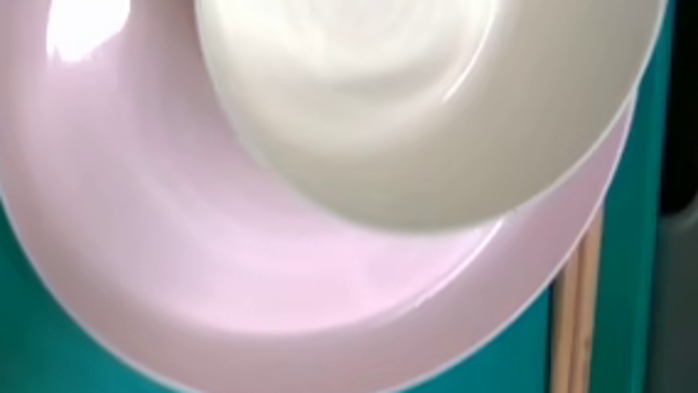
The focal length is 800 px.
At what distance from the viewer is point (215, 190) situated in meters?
0.223

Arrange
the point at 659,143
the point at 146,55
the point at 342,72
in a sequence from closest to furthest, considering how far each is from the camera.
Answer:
the point at 146,55 < the point at 342,72 < the point at 659,143

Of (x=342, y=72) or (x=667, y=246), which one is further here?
(x=667, y=246)

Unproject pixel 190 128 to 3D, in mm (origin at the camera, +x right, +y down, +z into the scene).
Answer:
(-44, -19, 216)

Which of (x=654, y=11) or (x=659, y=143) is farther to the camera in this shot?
(x=659, y=143)

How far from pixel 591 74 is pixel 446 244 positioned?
64mm

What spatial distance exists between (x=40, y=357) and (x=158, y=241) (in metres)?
0.049

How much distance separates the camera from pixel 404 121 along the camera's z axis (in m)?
0.241

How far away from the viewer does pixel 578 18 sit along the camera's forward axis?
9.35 inches

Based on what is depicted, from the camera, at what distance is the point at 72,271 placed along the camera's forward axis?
0.208 metres

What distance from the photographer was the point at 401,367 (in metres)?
0.258

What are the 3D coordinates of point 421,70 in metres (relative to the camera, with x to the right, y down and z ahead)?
(0.020, -0.036, 0.240)

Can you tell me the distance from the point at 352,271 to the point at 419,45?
6.9 centimetres

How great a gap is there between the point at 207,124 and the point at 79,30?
4.3 cm

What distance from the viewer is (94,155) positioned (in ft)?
0.676

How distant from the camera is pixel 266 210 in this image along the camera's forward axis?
0.758 ft

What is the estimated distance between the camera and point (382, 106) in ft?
0.780

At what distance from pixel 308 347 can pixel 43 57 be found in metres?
0.117

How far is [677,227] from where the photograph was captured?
276mm

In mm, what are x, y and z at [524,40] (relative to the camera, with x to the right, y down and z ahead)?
(49, -44, 242)

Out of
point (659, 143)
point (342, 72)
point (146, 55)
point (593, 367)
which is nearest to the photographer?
point (146, 55)

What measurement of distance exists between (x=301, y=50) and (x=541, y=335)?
0.136m
